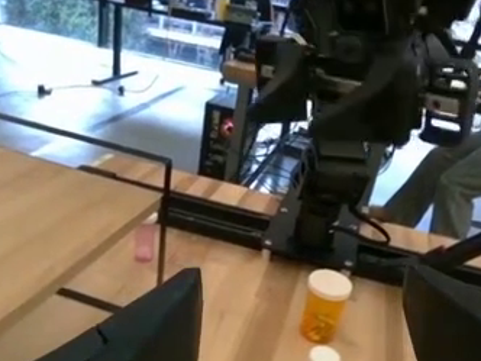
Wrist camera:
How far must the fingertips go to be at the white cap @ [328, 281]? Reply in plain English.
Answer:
The distance from the fingertips to the white cap @ [328, 281] is 38.2cm.
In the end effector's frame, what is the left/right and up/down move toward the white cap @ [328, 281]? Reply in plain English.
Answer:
The sideways and vertical offset from the gripper's axis to the white cap @ [328, 281] is 5.9cm to the right and 18.2cm down.
